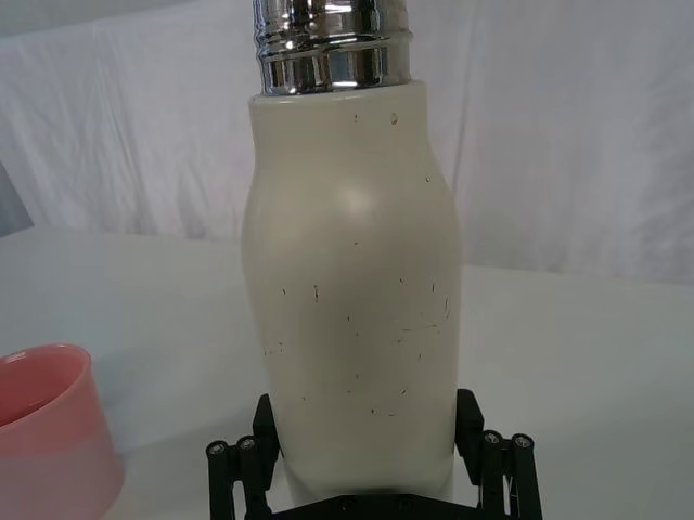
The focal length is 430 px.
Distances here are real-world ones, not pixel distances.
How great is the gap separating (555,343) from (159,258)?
487 mm

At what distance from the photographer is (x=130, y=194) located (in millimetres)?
715

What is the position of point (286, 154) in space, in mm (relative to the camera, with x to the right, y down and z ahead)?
(-16, -28, 105)

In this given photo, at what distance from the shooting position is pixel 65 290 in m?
0.506

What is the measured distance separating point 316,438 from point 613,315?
33.2 cm

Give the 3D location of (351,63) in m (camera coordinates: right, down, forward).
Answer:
(0.000, -0.047, 0.098)

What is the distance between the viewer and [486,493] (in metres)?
0.133

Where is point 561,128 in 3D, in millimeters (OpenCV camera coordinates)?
(215, -142, 433)

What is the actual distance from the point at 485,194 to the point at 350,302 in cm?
41.9

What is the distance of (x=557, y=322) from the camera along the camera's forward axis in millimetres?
364

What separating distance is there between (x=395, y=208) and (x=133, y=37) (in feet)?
2.147

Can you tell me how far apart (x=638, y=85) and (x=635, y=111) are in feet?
0.076

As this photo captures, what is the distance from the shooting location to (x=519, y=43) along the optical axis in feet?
1.364

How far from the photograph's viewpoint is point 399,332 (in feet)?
0.378

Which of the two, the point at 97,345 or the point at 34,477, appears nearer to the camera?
the point at 34,477

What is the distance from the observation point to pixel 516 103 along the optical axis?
438 millimetres

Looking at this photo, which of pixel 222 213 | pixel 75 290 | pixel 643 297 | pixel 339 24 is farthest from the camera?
pixel 222 213

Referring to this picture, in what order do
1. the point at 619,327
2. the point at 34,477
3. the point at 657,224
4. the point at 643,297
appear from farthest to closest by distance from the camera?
the point at 657,224 → the point at 643,297 → the point at 619,327 → the point at 34,477

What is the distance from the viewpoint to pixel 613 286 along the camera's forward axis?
16.21 inches

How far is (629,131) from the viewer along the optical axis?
0.412 m

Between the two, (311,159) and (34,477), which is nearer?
(311,159)

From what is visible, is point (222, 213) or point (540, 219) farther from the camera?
point (222, 213)

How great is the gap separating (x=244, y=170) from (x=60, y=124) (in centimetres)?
36.8
